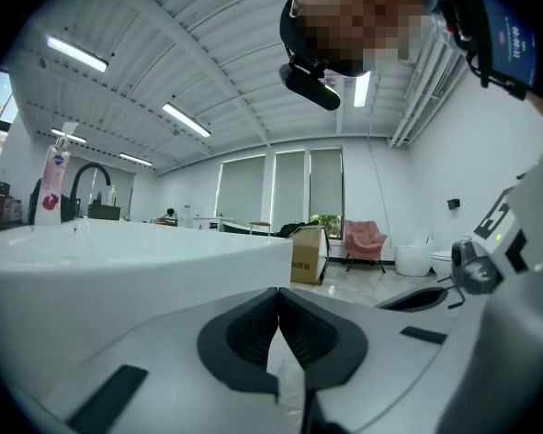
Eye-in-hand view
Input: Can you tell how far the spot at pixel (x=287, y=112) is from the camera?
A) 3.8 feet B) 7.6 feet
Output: B
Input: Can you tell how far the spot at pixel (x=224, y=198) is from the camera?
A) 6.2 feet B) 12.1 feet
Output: B
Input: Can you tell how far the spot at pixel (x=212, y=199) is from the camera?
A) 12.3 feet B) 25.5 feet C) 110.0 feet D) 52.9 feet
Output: A
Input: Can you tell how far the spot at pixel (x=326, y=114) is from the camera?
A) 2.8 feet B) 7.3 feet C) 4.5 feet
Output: B
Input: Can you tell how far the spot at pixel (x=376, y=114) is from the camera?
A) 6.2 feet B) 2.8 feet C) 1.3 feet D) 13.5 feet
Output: A
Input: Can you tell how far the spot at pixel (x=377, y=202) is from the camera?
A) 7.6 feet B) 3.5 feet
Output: A
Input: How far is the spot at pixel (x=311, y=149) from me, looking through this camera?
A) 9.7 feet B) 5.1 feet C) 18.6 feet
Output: A
